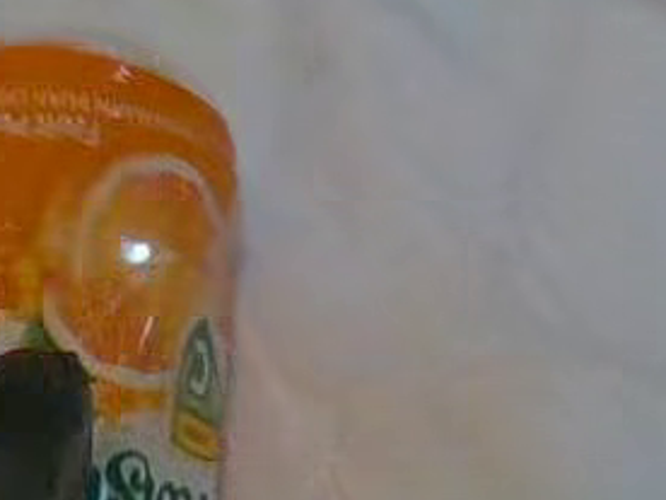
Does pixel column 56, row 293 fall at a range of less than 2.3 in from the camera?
Nope.
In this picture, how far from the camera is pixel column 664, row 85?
216 mm.
